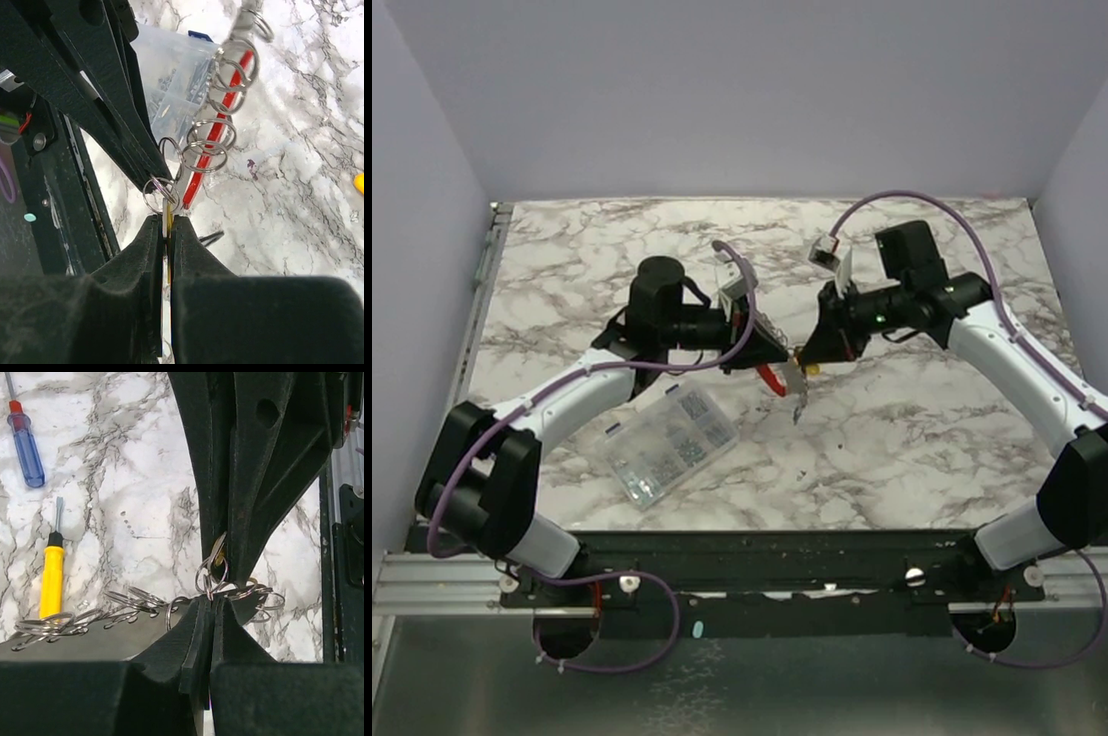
Prompt: How far is the yellow-handled screwdriver seen at 53,578 from my fingertips?
Response: 9 in away.

Prompt: How far must the arm move sideways so the gripper is aligned with the blue-and-red screwdriver seen at 25,439?
Response: Roughly 9 in left.

Prompt: How far ahead of your fingertips is the blue-and-red screwdriver seen at 25,439, counting only the way the gripper faces?
Response: The blue-and-red screwdriver seen at 25,439 is 10 in ahead.

